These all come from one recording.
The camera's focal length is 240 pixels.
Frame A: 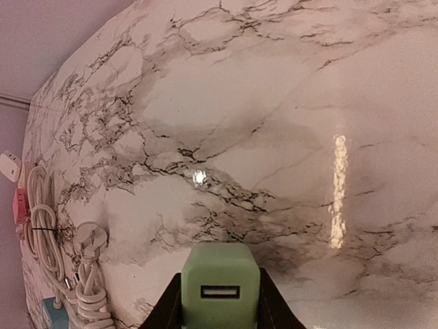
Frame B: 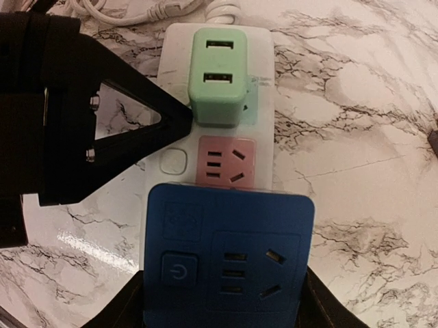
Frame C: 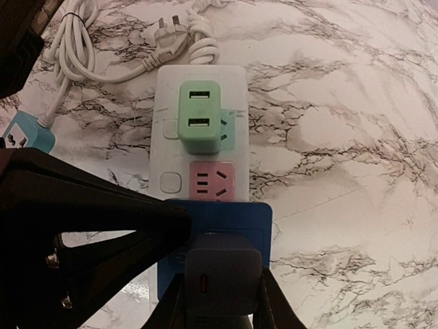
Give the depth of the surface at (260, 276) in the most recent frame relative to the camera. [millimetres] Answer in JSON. {"estimate_mm": 82}
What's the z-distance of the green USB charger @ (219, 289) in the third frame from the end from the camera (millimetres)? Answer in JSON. {"estimate_mm": 72}
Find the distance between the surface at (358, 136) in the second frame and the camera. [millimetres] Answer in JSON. {"estimate_mm": 172}
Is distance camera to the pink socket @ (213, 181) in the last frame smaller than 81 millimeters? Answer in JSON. {"estimate": false}
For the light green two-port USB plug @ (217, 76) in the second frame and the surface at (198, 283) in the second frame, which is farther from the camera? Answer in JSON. {"estimate": "light green two-port USB plug @ (217, 76) in the second frame"}
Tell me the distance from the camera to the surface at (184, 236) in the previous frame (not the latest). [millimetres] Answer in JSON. {"estimate_mm": 75}
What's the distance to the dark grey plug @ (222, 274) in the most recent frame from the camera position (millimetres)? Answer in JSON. {"estimate_mm": 78}
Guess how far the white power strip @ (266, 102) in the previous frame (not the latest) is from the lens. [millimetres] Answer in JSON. {"estimate_mm": 142}
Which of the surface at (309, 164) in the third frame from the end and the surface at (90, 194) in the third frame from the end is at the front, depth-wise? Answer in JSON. {"estimate": "surface at (309, 164) in the third frame from the end"}
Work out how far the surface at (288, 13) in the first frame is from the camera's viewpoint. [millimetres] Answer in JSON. {"estimate_mm": 119}
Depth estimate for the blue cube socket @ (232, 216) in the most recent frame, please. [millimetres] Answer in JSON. {"estimate_mm": 117}
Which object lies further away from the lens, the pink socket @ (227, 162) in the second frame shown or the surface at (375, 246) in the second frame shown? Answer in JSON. {"estimate": "surface at (375, 246) in the second frame shown"}
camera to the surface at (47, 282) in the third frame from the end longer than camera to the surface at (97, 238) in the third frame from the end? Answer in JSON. {"estimate": true}
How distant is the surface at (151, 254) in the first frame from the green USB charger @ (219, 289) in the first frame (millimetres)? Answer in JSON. {"estimate_mm": 105}
